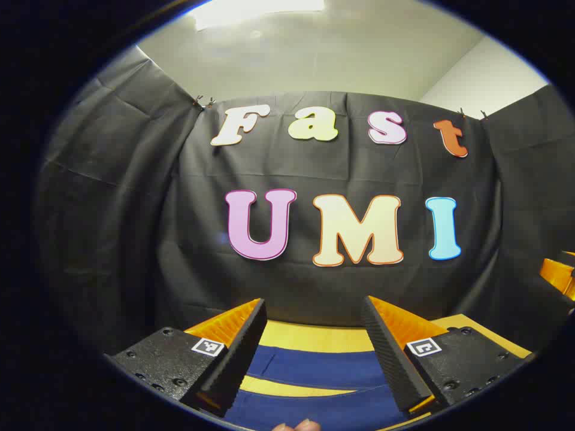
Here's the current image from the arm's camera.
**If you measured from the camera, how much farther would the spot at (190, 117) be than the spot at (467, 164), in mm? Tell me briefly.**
Behind the spot at (467, 164), at a greater camera distance, sits the spot at (190, 117), by 445mm.

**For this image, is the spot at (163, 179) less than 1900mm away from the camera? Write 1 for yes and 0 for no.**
1

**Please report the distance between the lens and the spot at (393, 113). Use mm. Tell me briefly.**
The spot at (393, 113) appears at a camera distance of 701mm.

